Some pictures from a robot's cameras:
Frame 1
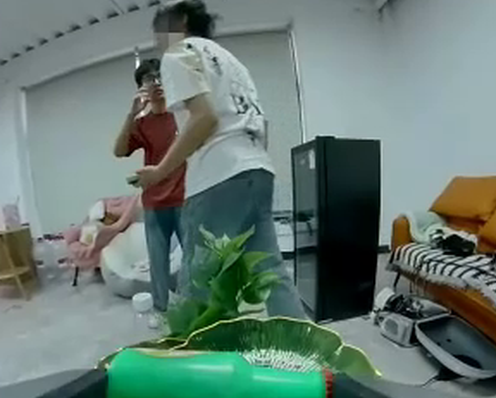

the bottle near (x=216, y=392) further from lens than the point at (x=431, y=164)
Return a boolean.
False
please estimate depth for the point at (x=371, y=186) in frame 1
1.4 m
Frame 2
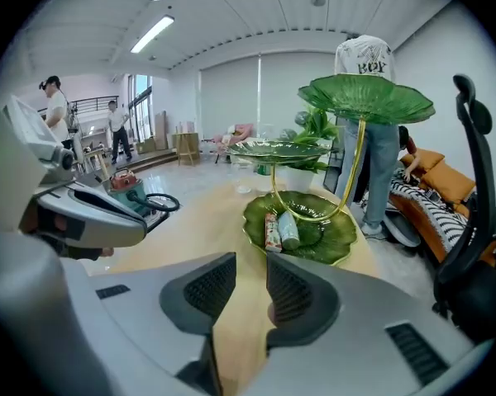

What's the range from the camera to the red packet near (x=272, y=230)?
0.2 m
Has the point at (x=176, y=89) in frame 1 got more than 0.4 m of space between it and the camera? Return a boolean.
True
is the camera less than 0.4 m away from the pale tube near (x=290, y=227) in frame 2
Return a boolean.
True
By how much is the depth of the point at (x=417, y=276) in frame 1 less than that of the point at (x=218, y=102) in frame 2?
1.2 m
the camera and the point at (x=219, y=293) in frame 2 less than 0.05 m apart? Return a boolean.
False
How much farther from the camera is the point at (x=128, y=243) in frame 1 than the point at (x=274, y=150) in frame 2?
2.1 m
